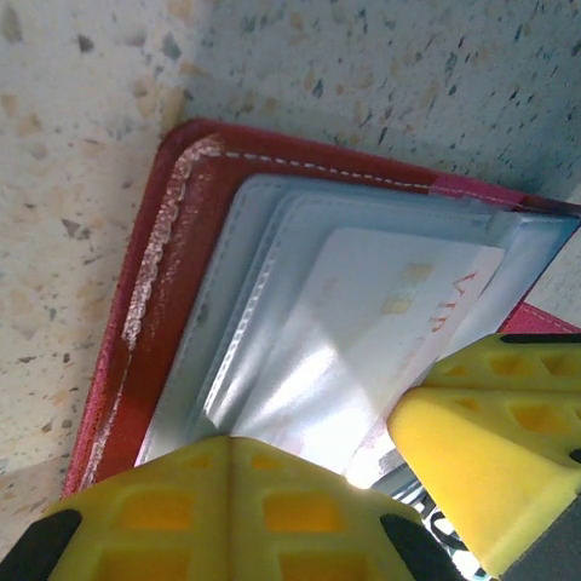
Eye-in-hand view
[request] Which way is the white credit card, left or right of the gripper jaws?
[reply] Right
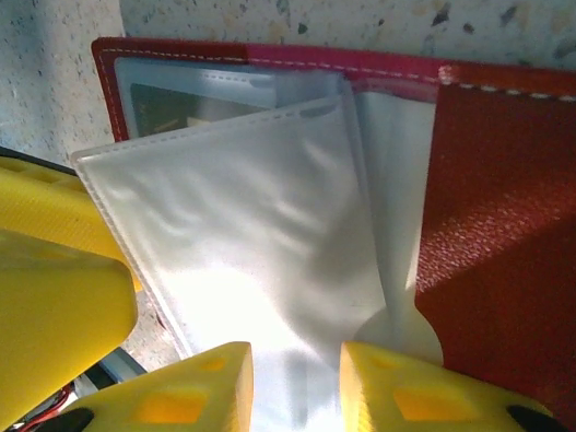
[request] Which way is the red cover at (527, 295), left or right of the gripper jaws?
[reply] Right
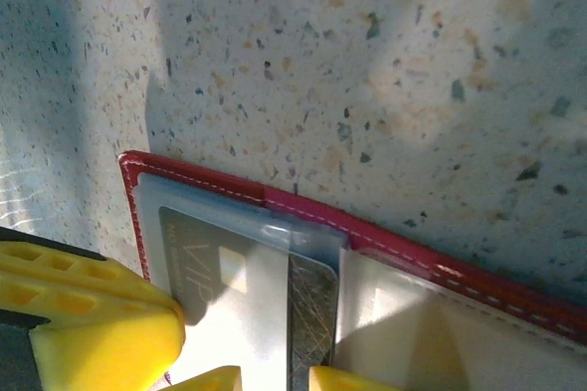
[request] Which way is the red cover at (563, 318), left or right of the gripper jaws?
[reply] Right
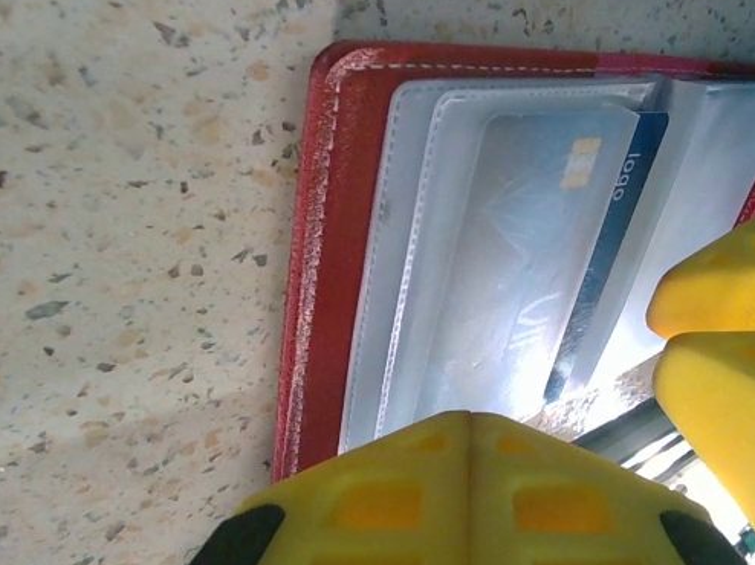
[request] Which way is the bluish card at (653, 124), left or right of the gripper jaws?
[reply] Right
